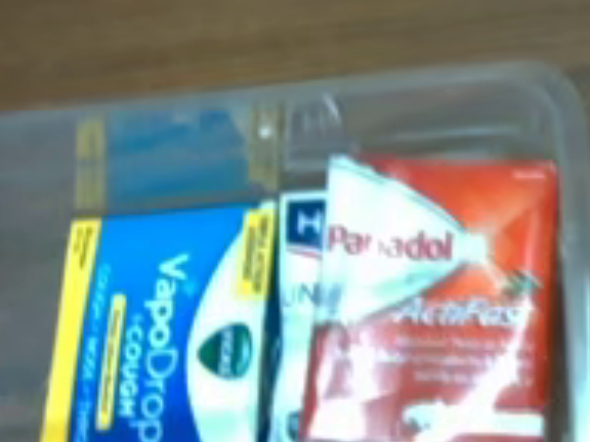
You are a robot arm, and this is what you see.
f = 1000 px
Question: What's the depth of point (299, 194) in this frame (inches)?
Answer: 13.9 inches

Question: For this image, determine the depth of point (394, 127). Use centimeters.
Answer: 31.1 centimeters

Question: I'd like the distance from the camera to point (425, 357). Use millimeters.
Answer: 285 millimeters

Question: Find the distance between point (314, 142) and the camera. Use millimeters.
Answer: 331 millimeters

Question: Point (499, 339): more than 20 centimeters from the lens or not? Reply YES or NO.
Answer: YES

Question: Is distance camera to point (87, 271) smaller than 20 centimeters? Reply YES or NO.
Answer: NO

